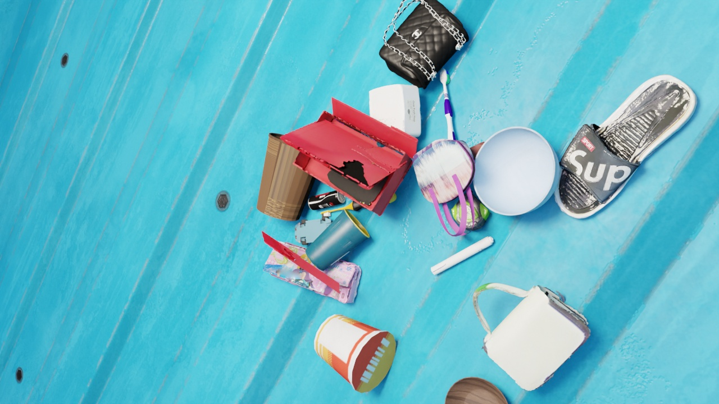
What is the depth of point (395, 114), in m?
0.994
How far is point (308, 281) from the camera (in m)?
1.091
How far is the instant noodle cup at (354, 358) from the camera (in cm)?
101.8
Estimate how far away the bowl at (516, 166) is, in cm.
88.5
